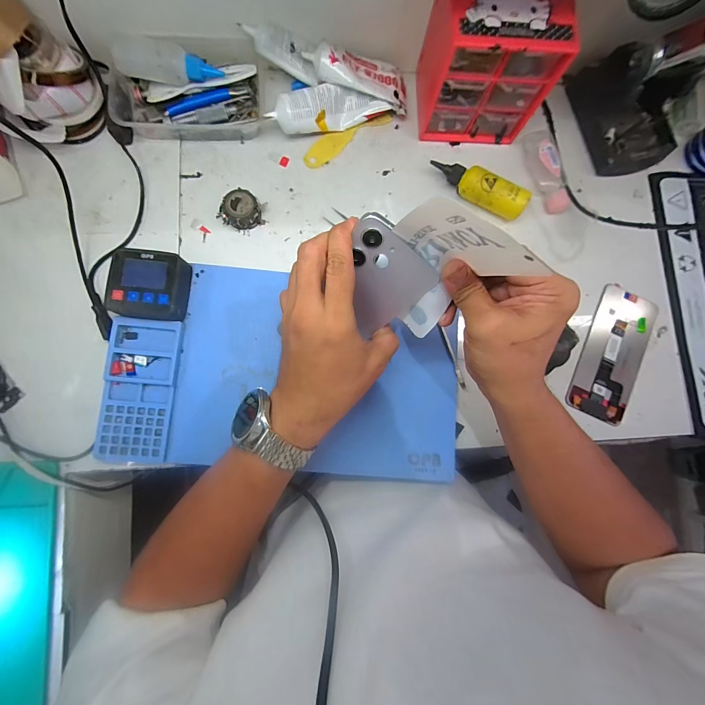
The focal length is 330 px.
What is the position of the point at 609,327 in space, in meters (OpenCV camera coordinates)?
(0.310, -0.030, 0.394)

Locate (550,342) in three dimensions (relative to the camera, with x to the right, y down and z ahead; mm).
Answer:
(138, -7, 227)

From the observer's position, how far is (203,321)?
0.365m

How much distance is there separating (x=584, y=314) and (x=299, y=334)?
1.196ft

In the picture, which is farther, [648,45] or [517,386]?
[648,45]

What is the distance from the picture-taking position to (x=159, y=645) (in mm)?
227

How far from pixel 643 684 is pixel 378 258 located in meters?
0.303

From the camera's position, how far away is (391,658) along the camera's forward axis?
0.188m

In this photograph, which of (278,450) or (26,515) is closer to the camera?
(278,450)

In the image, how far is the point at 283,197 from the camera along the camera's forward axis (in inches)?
15.63

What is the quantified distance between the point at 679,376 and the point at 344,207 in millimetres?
453

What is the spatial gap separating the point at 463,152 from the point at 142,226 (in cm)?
40.4

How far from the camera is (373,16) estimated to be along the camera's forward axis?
40.7 cm

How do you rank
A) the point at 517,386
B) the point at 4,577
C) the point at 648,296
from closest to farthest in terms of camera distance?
the point at 517,386
the point at 4,577
the point at 648,296

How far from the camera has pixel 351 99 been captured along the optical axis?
396 mm

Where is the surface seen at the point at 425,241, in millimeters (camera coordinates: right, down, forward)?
(53, -80, 236)

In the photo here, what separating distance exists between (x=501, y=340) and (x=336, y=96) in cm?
35.9

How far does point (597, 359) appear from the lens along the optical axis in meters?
0.388

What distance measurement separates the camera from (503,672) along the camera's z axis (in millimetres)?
181

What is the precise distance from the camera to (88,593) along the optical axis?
0.366 metres

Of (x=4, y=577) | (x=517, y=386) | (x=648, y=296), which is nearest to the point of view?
(x=517, y=386)

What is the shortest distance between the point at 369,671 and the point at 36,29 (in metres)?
0.620

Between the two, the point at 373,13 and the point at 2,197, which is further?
the point at 373,13
